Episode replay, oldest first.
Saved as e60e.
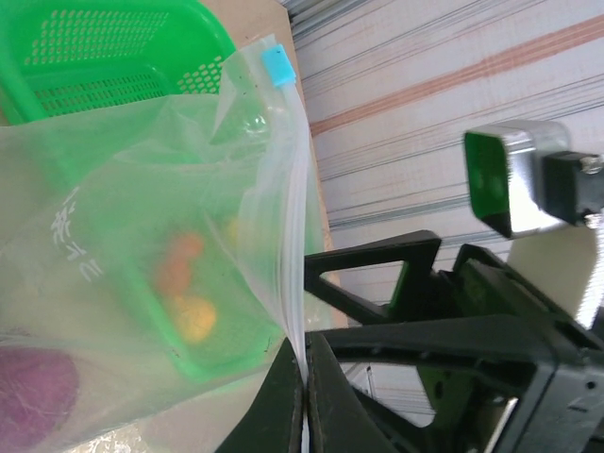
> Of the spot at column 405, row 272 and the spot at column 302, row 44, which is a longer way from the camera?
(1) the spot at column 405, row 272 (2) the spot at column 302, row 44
2
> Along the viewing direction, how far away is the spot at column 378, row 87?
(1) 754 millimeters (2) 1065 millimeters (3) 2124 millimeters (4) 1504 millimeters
1
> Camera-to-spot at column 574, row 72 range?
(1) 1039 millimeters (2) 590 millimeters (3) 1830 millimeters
2
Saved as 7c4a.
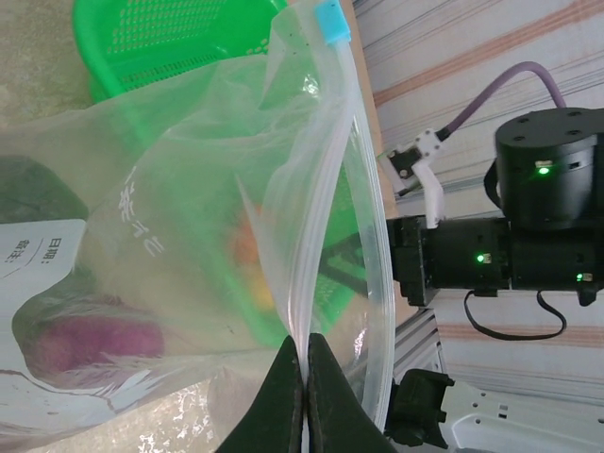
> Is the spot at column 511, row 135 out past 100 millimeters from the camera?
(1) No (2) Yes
2
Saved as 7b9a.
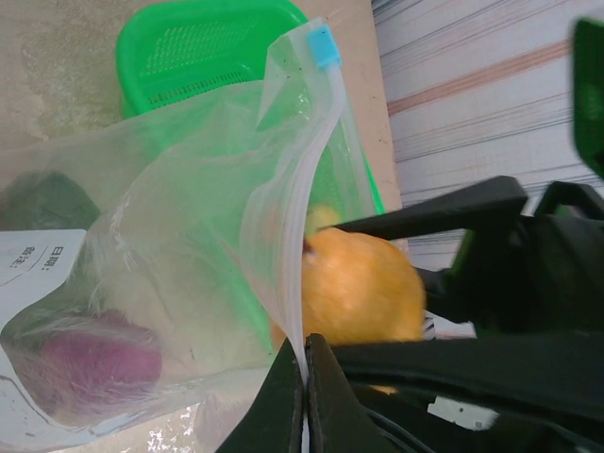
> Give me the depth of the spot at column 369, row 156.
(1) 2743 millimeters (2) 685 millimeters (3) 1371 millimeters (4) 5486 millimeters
2
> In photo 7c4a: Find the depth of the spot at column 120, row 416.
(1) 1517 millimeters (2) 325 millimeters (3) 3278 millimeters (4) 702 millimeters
2
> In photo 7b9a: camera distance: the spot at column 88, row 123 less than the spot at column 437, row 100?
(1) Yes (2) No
1
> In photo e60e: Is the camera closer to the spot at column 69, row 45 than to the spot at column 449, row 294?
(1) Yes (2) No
2
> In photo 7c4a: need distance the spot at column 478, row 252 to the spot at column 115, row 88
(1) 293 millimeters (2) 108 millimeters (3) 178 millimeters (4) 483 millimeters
1
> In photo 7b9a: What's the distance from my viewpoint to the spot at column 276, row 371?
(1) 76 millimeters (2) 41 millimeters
1
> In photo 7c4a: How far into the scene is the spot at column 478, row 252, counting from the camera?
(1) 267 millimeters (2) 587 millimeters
1
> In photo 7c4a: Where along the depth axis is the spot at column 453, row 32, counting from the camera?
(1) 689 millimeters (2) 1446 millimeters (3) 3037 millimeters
1
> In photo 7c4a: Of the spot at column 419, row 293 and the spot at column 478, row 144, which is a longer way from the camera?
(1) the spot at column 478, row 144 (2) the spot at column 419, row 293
1
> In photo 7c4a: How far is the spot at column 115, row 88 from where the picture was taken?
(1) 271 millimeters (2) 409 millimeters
1
